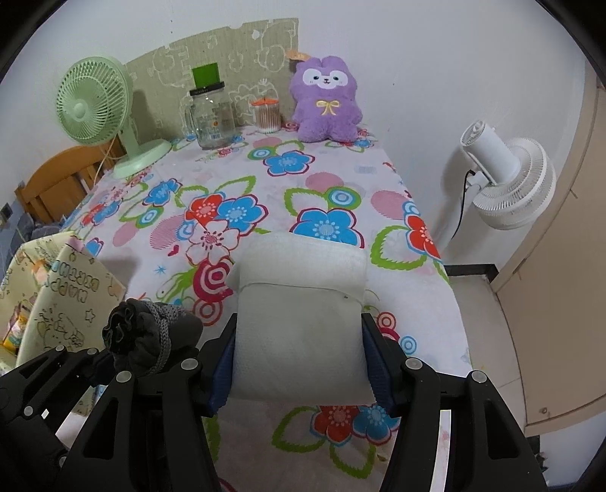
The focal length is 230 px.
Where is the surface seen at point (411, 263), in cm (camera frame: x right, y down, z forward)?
(11.1, 0.4, 21.7)

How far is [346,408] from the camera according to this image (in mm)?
138

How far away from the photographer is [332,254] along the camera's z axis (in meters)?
0.12

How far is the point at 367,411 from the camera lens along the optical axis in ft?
0.44

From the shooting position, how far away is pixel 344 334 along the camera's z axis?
9.6 centimetres

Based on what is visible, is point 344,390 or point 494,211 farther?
point 494,211

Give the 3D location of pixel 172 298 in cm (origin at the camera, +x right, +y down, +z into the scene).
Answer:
(-12.5, 3.8, 20.1)

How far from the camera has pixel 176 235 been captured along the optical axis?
257 mm

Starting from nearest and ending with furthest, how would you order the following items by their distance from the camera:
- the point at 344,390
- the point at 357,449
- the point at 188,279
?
the point at 344,390 → the point at 357,449 → the point at 188,279

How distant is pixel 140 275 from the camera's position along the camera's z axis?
220mm

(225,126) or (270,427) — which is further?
(225,126)

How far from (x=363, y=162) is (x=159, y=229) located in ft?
1.07

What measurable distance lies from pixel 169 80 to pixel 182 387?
0.66 m

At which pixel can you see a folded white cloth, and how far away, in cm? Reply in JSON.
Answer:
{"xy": [299, 322], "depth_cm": 9.8}

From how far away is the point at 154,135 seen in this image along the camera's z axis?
497 millimetres

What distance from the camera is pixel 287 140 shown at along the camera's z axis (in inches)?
16.42

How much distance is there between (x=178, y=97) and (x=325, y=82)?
375 millimetres

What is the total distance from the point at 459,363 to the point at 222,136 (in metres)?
0.51

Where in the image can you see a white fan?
[504, 178]
